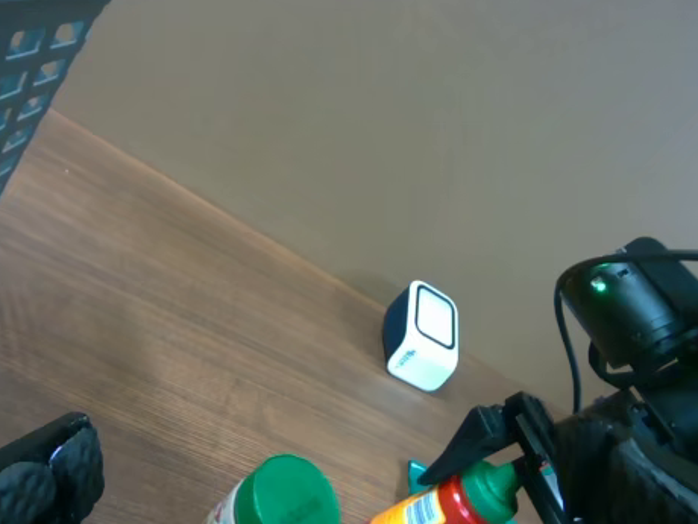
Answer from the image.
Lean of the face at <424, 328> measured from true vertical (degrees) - 72°
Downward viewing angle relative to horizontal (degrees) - 25°
